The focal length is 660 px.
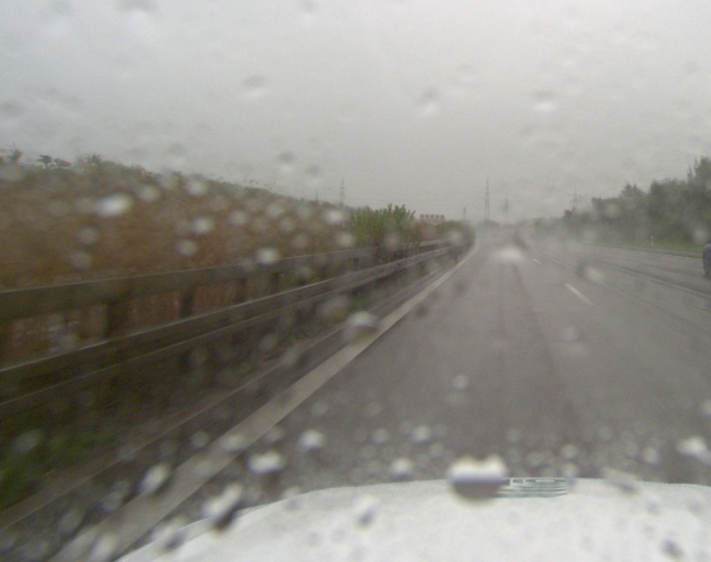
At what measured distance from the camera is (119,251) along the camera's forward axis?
6.82m

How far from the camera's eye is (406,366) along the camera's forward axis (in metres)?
7.79

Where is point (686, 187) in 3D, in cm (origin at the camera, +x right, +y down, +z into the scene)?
(3646, -997, 6656)

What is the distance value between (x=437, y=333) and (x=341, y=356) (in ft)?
7.31

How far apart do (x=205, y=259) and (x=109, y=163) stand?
6.38 ft

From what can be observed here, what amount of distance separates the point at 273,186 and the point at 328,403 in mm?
5615

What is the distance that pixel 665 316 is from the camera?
10698mm

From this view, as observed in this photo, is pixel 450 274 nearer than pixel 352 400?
No

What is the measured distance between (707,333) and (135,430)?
23.9 ft

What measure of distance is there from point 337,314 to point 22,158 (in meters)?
5.86

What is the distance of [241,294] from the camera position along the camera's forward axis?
8998mm

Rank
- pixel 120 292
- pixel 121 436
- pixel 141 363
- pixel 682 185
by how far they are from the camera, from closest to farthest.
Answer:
pixel 121 436 → pixel 141 363 → pixel 120 292 → pixel 682 185

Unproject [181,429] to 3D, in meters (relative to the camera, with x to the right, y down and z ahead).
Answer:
(-1.21, 1.07, 5.46)

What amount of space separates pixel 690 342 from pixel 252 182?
7.02 meters

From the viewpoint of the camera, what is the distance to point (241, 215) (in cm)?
855

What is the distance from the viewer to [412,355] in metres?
8.41

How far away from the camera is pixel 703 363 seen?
22.3ft

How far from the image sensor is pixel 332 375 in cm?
751

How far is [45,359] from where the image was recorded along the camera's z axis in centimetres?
582

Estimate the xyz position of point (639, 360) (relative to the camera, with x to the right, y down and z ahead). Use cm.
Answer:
(333, 94, 732)

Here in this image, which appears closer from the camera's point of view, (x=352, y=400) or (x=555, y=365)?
(x=352, y=400)

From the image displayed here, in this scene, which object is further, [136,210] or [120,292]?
[136,210]

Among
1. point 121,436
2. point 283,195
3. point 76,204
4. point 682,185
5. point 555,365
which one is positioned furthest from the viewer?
point 682,185
